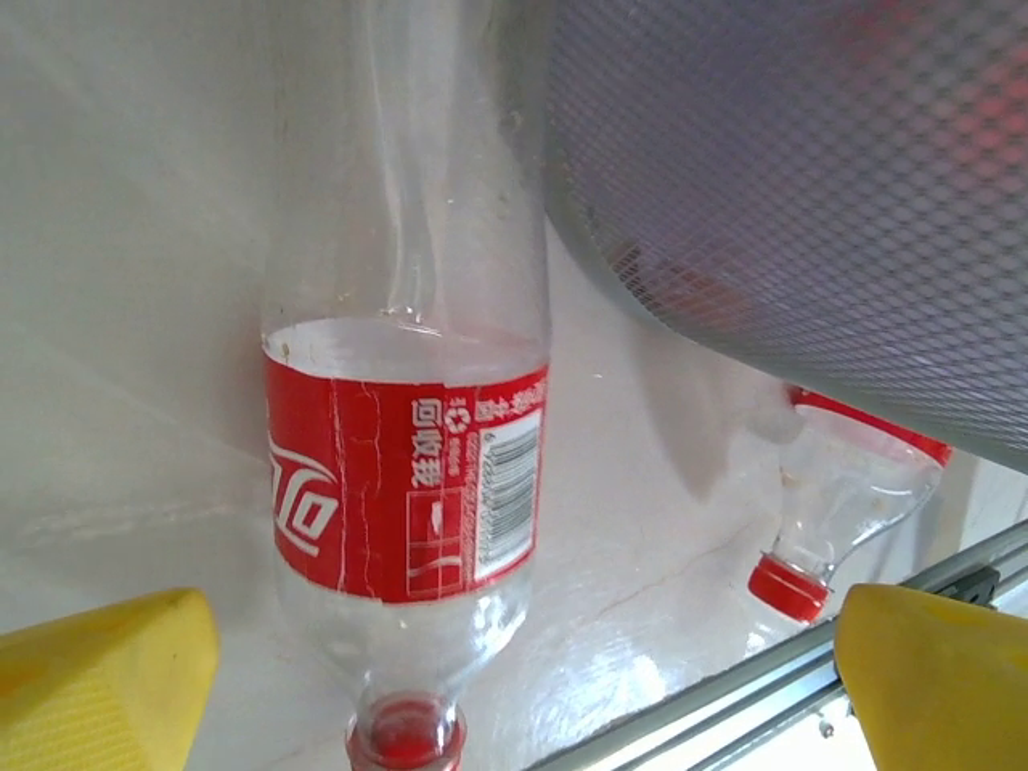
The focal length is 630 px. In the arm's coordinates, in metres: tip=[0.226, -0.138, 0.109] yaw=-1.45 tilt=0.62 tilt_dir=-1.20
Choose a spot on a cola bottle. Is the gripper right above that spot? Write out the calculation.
Cola bottle: at (403, 500)
Spot straight below the gripper: (424, 525)
Offset right in the picture ≈ -0.002 m
Offset up in the picture ≈ 0.005 m
Picture right, in the arm's axes = (cos(yaw), sin(yaw)) = (cos(-1.45), sin(-1.45)) = (0.121, -0.993)
Picture up, in the arm's axes = (-sin(yaw), cos(yaw)) = (0.993, 0.121)
Move = offset right × picture right + offset up × picture up = -0.002 × (0.121, -0.993) + 0.005 × (0.993, 0.121) = (0.005, 0.003) m
New position = tip + move = (0.226, -0.138) + (0.005, 0.003) = (0.231, -0.135) m
Length of the move = √(0.005² + 0.003²) = 0.006 m
Lined up (within 0.02 m)? 0.006 < 0.02, so yes
